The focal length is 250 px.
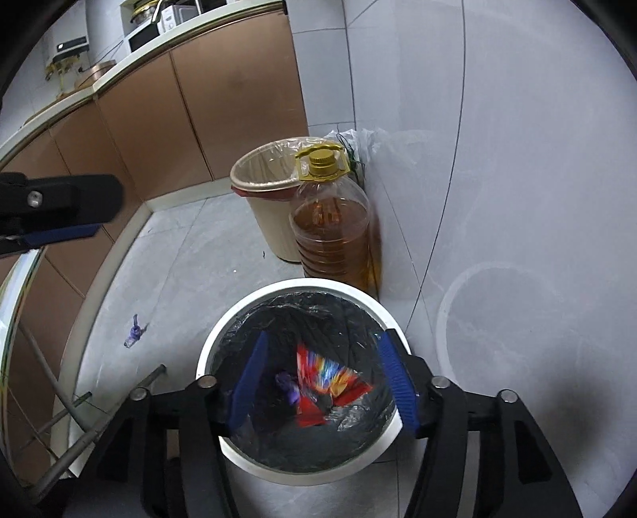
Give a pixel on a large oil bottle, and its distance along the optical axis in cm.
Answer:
(333, 231), 43.7 cm

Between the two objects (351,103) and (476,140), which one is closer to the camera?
(476,140)

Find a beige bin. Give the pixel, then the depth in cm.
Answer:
(267, 199), 49.8 cm

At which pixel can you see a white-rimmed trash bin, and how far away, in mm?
(223, 335), 284 mm

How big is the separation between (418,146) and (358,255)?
0.940ft

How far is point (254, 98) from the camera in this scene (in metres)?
0.69

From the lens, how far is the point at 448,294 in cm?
17.1

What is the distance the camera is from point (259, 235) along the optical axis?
0.79 m

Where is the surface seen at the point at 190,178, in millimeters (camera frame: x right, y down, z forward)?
(-587, -412, 921)

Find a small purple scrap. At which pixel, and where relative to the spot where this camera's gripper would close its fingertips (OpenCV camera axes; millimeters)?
(133,331), offset (-588, 150, 451)

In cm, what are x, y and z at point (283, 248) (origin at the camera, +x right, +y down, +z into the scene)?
(-10.3, -6.0, 64.3)

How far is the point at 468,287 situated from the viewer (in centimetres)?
13.8

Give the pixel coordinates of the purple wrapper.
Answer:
[289, 387]

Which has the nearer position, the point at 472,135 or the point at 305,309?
the point at 472,135

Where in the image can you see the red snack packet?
[331, 379]

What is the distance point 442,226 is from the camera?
6.80 inches

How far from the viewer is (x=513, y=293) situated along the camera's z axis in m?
0.09

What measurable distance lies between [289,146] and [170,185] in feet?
2.28

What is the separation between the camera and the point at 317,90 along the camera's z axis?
54.9 cm

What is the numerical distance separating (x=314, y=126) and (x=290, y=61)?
0.909 feet

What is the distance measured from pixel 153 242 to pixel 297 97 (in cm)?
83.0

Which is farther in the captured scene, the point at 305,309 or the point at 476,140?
the point at 305,309

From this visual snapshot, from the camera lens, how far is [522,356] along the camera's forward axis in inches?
3.14
